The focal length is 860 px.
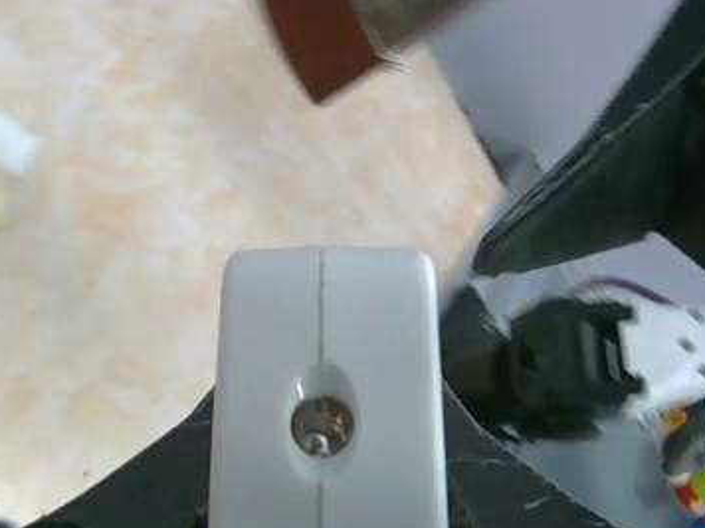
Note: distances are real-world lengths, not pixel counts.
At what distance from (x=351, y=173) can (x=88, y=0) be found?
0.226m

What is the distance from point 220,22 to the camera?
1.825 ft

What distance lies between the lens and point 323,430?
7.3 centimetres

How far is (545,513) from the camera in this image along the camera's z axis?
0.082m

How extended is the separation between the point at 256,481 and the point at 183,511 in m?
0.016

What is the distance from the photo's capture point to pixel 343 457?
0.070 metres

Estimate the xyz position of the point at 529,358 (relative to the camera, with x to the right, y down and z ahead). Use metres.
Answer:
(0.112, 0.060, 0.546)

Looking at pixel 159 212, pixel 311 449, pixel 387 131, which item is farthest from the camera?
pixel 387 131

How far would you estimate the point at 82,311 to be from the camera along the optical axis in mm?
428

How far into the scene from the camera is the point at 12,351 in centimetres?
39.5

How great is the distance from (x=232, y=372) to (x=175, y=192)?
1.423 ft

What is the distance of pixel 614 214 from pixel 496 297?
1.494ft

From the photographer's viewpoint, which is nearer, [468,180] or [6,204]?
[6,204]

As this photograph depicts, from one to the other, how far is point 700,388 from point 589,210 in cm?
33.2

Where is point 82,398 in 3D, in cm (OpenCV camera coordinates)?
(-13.3, 6.6, 41.7)

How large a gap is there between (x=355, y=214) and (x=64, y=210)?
238 mm

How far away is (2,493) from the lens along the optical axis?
1.233 ft

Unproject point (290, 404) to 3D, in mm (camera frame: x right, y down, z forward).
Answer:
(-5, 12, 71)

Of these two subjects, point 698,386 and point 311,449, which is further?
point 698,386

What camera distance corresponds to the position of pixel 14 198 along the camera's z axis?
1.358 ft

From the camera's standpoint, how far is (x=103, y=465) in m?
0.417

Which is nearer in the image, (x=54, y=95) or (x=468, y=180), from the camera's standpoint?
(x=54, y=95)

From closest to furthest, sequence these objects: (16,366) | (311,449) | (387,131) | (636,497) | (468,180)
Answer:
(311,449) < (16,366) < (387,131) < (468,180) < (636,497)
